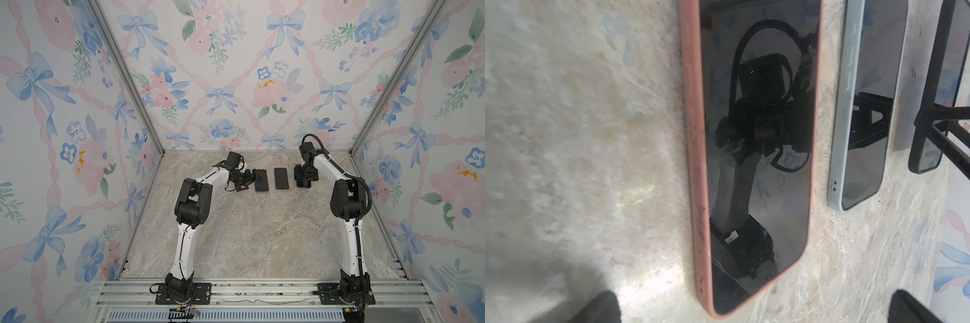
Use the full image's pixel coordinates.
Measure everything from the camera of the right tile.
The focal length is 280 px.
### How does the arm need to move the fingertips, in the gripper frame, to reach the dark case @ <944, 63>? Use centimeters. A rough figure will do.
17 cm right, then 4 cm up, then 18 cm forward

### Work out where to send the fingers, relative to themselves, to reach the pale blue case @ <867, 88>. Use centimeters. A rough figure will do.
8 cm right, then 4 cm up, then 12 cm forward

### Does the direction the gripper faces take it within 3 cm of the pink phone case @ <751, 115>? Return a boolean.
False

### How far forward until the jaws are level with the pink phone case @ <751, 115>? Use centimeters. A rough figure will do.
5 cm

